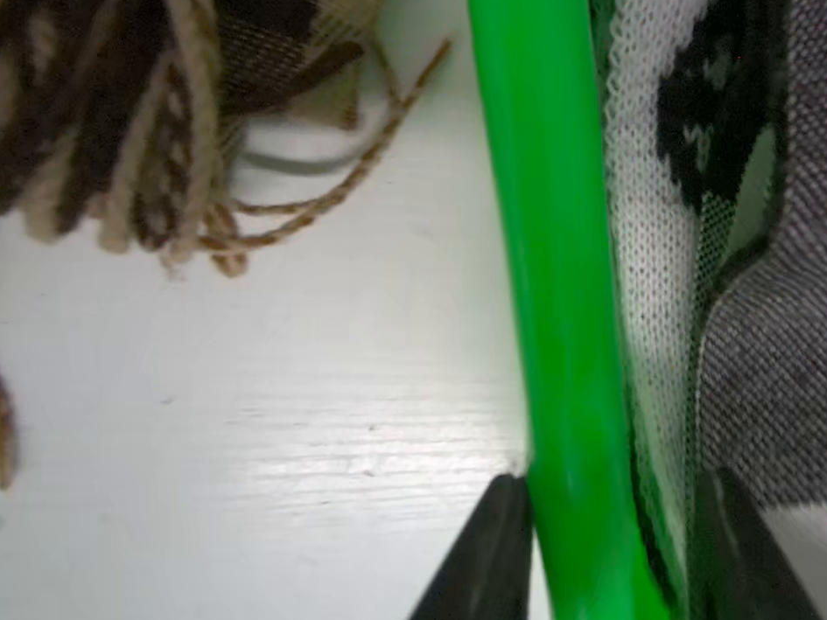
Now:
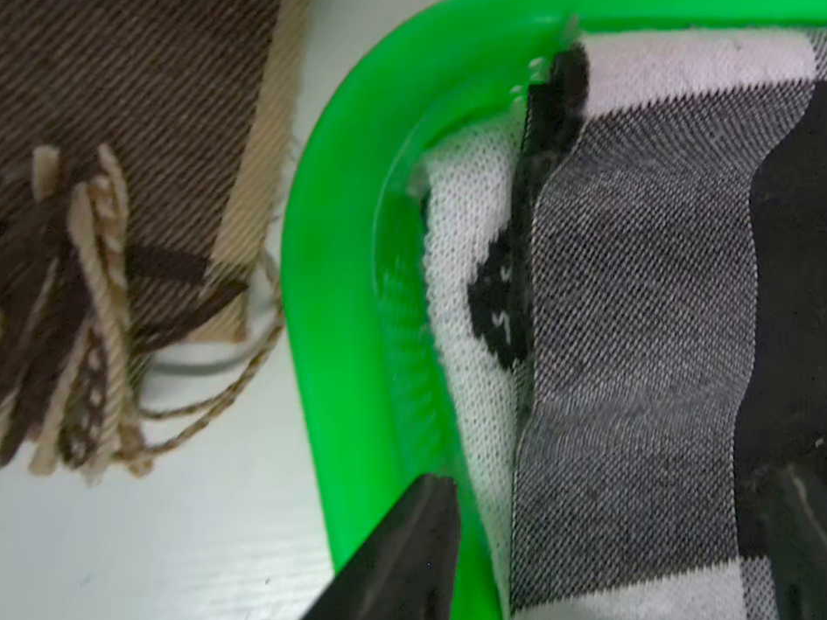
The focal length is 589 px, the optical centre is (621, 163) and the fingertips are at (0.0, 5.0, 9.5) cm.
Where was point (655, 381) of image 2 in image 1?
out of view
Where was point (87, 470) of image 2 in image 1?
[167, 254]
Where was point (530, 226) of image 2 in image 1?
out of view
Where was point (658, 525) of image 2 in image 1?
out of view
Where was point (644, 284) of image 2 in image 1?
out of view
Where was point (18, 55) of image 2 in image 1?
out of view
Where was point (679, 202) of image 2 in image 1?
out of view
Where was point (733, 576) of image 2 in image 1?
out of view
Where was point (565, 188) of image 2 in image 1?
out of view
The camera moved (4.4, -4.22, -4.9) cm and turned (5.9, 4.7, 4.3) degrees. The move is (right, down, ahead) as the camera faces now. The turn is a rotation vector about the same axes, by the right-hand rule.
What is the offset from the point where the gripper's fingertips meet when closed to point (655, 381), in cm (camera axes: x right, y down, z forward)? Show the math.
Match in image 1: out of view, so can't triangulate
Depth by eye ~ 17.9 cm
Right of the camera ~ 1.0 cm
Down from the camera ~ 6.2 cm
Offset = (right, down, depth) - fingertips = (1.0, 6.2, 17.9) - (0.0, 5.0, 9.5) = (1.0, 1.2, 8.4) cm
Between the fingers? no
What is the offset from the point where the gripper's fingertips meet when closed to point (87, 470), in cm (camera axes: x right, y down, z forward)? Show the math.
Match in image 1: (167, 254)
Lens distortion: small, but non-square pixels can throw off triangulation
Depth by eye ~ 16.4 cm
Right of the camera ~ -15.0 cm
Down from the camera ~ 8.0 cm
Offset = (right, down, depth) - fingertips = (-15.0, 8.0, 16.4) - (0.0, 5.0, 9.5) = (-15.0, 3.0, 6.9) cm
Between the fingers? no
